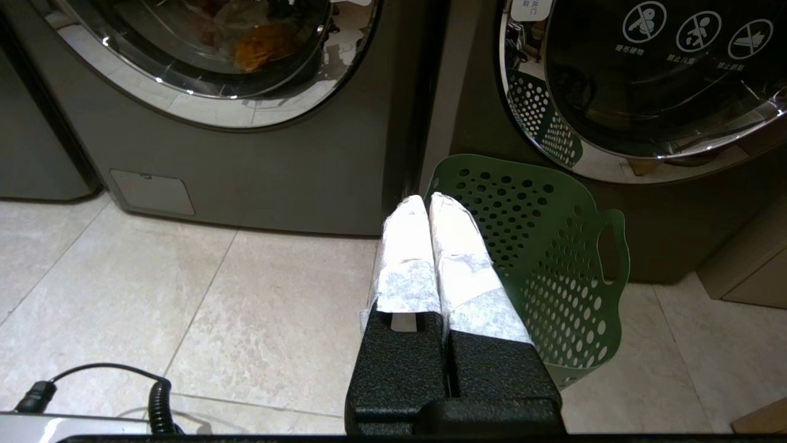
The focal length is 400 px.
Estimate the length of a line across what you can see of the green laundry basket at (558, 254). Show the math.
Real size ≈ 35.0 cm
Opposite edges: (493, 158), (619, 343)
Size in pixels = √((619 − 493)² + (343 − 158)²) = 224 px
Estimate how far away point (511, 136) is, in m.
0.67
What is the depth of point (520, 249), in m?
0.82
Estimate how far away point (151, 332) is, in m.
0.74
